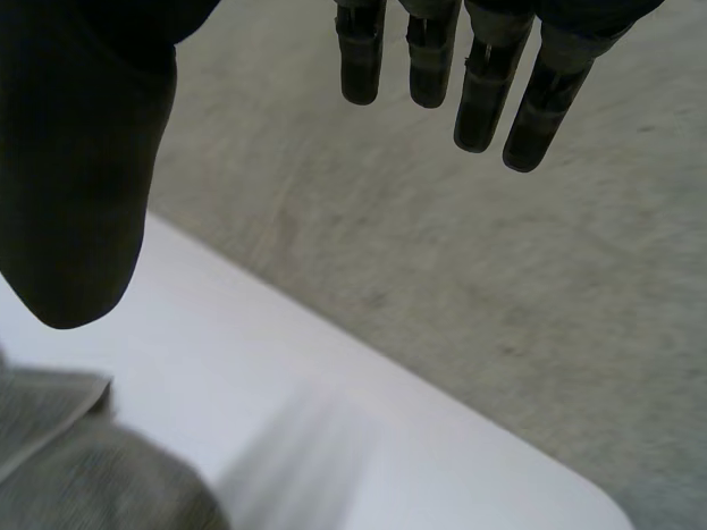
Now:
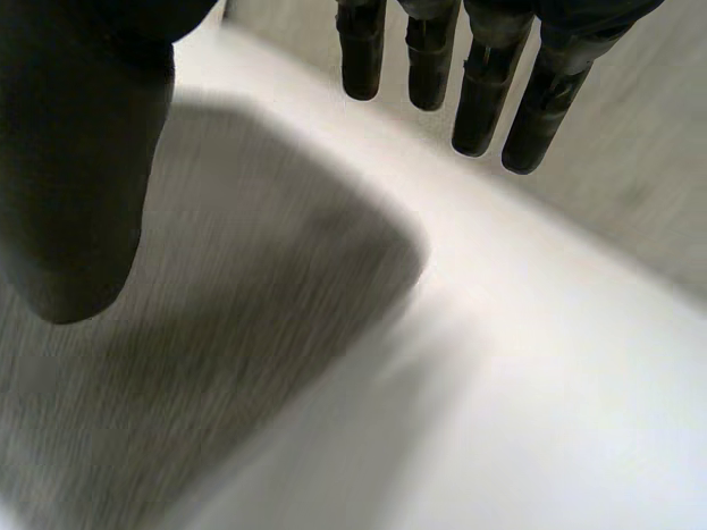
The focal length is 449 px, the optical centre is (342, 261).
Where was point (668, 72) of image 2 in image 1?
[387, 208]
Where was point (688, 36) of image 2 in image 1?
[395, 185]
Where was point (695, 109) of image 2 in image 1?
[406, 237]
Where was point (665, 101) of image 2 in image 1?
[387, 230]
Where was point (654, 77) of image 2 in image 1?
[378, 211]
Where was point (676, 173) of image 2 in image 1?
[402, 283]
